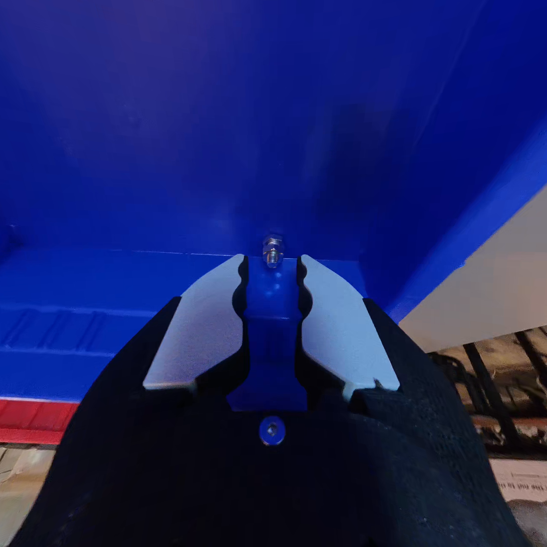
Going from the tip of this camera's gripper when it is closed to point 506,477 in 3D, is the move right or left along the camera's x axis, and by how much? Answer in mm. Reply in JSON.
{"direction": "right", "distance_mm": 445}

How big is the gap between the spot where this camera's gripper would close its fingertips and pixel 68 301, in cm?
14.3

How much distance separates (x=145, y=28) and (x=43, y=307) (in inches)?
6.74

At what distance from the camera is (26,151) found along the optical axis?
119 mm

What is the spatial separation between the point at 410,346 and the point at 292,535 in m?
0.058

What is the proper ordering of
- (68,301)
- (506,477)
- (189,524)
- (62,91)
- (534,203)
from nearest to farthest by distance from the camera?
(189,524)
(62,91)
(534,203)
(68,301)
(506,477)

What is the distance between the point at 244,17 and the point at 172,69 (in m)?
0.033

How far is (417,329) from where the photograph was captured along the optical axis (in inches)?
10.62

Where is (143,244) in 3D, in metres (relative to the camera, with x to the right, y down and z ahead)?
(-0.098, -0.022, 0.173)

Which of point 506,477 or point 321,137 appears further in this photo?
point 506,477

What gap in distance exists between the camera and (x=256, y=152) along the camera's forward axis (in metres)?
0.115

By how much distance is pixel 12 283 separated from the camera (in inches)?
6.43

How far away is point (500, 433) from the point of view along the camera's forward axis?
4.820ft

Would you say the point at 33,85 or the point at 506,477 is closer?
the point at 33,85

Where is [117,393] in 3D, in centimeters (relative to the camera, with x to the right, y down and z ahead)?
(-4.1, 3.2, 6.0)

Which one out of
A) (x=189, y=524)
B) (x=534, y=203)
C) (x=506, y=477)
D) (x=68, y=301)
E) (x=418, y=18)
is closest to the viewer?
(x=189, y=524)

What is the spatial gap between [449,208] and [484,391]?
0.713 meters

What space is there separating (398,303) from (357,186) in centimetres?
6.9

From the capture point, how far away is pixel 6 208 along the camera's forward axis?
151 mm

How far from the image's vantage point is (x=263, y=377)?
134 mm

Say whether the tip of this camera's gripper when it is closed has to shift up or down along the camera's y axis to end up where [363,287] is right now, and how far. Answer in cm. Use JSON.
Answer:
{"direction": "down", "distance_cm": 1.9}

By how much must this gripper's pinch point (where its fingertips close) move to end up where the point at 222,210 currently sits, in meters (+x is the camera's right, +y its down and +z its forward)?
(-0.031, -0.031, 0.000)

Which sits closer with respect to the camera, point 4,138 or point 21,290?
point 4,138

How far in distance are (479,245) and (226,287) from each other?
0.102 meters

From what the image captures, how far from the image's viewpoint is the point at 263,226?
0.153m

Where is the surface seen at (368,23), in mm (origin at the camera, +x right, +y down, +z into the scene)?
(32, -85, 78)

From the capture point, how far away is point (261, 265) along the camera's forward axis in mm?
175
